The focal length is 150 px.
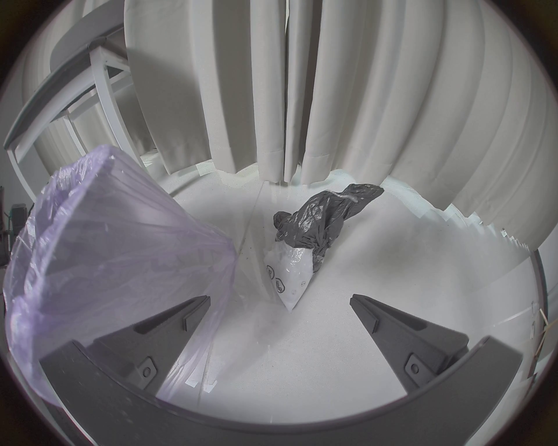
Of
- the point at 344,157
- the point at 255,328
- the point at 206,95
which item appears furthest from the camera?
the point at 344,157

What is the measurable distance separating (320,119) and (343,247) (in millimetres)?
251

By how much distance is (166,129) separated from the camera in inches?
12.41

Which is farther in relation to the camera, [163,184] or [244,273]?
[163,184]

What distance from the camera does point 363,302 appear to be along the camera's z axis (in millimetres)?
76

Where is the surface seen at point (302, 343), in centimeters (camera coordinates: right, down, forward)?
(3.6, 18.1, 19.0)

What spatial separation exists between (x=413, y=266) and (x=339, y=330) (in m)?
0.22

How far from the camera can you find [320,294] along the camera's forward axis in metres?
0.24

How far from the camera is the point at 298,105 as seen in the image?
225 mm

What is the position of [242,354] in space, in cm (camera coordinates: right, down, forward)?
(-5.4, 19.5, 17.9)

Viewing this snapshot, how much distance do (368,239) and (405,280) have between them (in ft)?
0.39

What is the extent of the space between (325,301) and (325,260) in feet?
0.25

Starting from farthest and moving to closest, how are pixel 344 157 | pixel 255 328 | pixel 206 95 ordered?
1. pixel 344 157
2. pixel 206 95
3. pixel 255 328

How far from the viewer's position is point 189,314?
2.58 inches

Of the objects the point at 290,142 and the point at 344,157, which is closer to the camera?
the point at 290,142

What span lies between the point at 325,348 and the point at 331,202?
0.21m

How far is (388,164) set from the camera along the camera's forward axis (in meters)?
0.32

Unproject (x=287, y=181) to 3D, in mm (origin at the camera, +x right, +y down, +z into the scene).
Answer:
(21, -104, 364)

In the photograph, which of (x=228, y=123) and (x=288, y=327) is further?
(x=228, y=123)

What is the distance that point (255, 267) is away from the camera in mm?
265

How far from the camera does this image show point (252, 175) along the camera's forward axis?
42.7 centimetres

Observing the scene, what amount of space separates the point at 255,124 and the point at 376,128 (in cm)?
27.0

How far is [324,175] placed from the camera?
1.180ft
